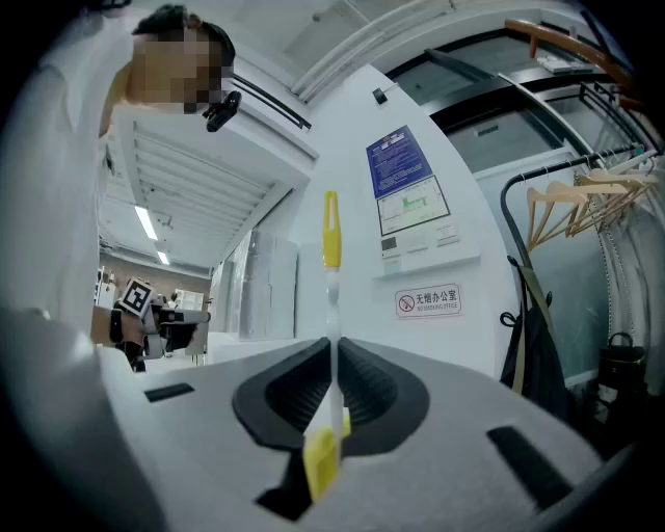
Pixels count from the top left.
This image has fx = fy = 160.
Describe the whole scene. This is a wide fisheye view of a white indoor room, with a gripper's dark jaws holding a thin white and yellow object in front. A person in white with a blurred face leans in on the left, and notices are fixed to the wall behind. On the right there is a clothes rack by some windows.
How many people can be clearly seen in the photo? One
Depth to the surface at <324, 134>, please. about 148.9 centimetres
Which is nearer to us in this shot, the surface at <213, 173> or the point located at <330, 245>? the point located at <330, 245>
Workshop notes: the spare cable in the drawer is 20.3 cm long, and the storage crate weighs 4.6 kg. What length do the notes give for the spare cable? The notes say the spare cable is 20.3 cm long.
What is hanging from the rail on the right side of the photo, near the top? Wooden clothes hangers
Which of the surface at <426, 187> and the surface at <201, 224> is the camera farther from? the surface at <201, 224>
